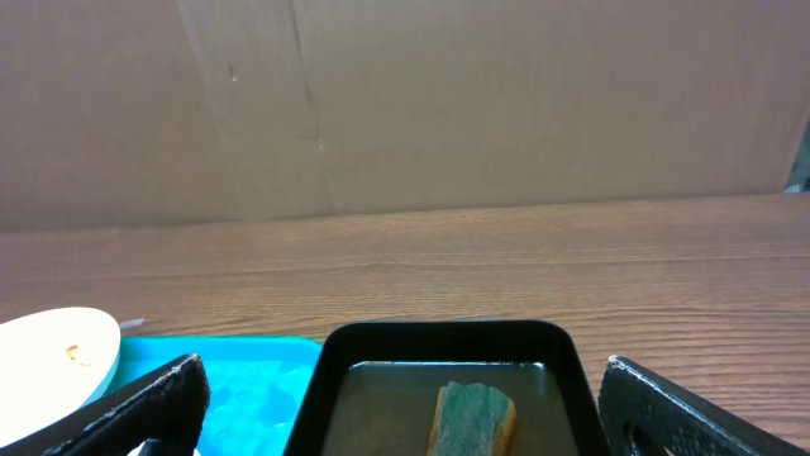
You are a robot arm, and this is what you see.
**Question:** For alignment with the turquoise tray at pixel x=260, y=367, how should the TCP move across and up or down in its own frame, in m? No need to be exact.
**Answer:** Left by 0.13 m, down by 0.19 m

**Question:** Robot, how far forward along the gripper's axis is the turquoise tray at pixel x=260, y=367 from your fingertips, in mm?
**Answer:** ~205 mm

